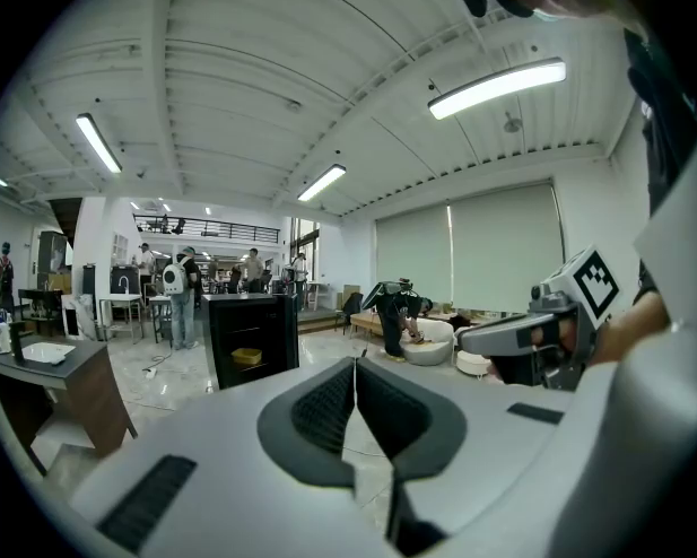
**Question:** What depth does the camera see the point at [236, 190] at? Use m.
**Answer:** around 2.903 metres

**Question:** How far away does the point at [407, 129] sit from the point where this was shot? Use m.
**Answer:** around 1.564 metres

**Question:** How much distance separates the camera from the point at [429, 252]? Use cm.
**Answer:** around 302.1 centimetres

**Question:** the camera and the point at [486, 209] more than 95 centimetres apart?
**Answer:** yes

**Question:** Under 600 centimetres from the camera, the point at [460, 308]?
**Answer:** yes

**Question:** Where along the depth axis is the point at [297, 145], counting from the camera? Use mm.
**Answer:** around 1882 millimetres

